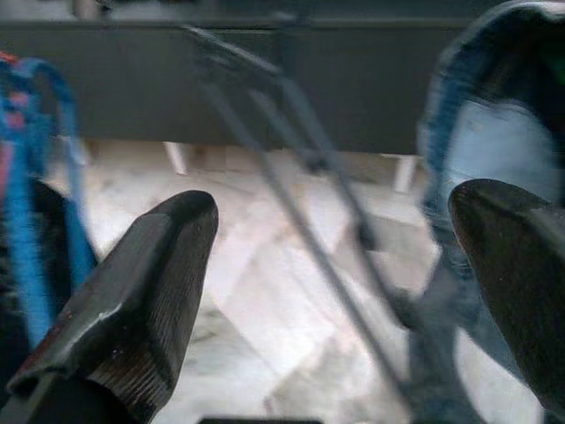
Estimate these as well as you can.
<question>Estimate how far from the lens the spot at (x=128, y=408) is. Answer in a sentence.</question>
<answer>Measured from the camera, the spot at (x=128, y=408) is 0.067 meters away.</answer>
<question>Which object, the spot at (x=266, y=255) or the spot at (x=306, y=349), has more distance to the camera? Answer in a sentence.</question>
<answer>Of the spot at (x=266, y=255) and the spot at (x=306, y=349), the one with the larger depth is the spot at (x=266, y=255).</answer>
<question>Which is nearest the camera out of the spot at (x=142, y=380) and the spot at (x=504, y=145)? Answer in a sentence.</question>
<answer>Weighing the spot at (x=142, y=380) against the spot at (x=504, y=145) for camera distance, the nearer is the spot at (x=142, y=380).</answer>
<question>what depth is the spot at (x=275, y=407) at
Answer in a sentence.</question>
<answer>Seen from the camera, the spot at (x=275, y=407) lies at a depth of 0.761 meters.</answer>
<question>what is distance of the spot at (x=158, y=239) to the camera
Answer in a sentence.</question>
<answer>Relative to the camera, the spot at (x=158, y=239) sits at a depth of 0.068 meters.</answer>
